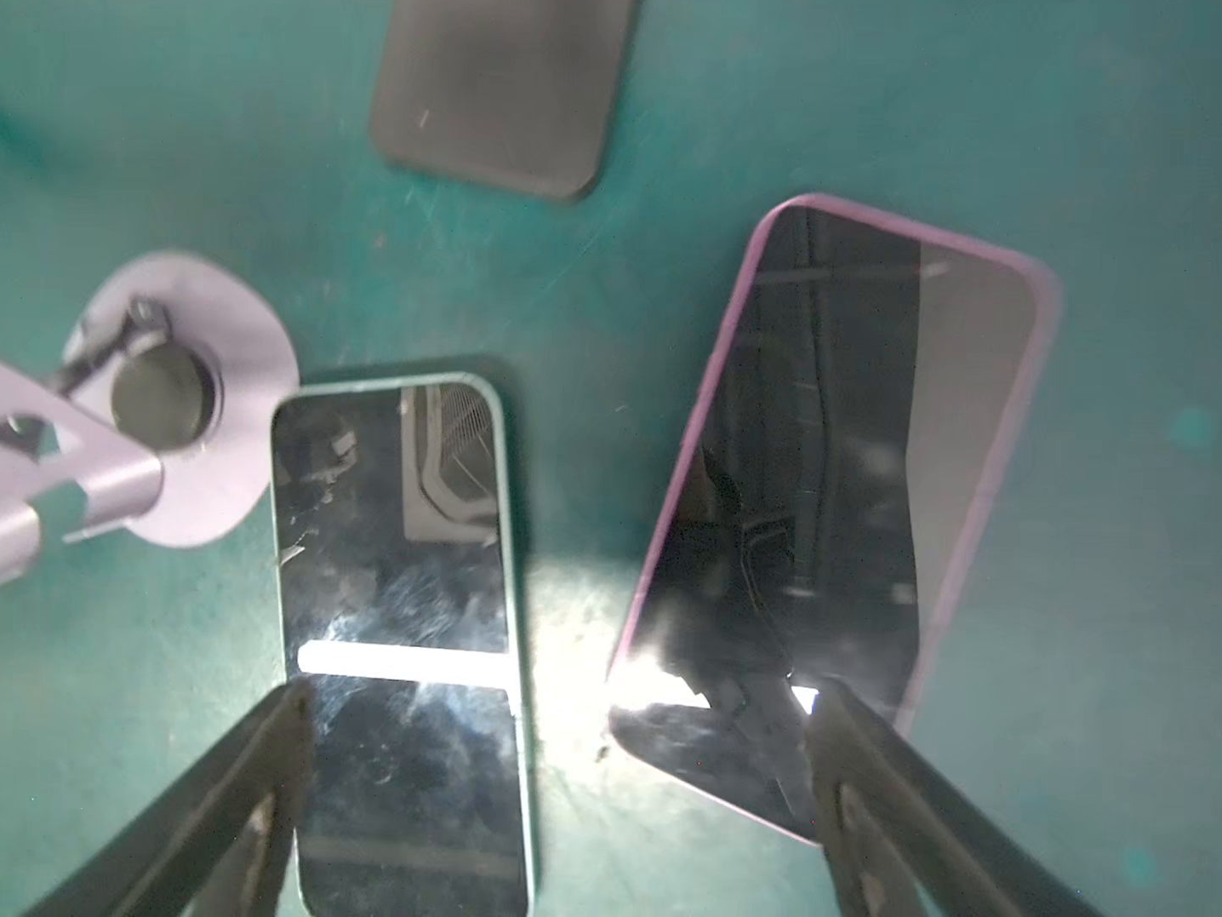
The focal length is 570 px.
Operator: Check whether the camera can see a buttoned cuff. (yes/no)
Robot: No.
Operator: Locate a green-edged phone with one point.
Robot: 403,569
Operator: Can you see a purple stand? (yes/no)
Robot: Yes.
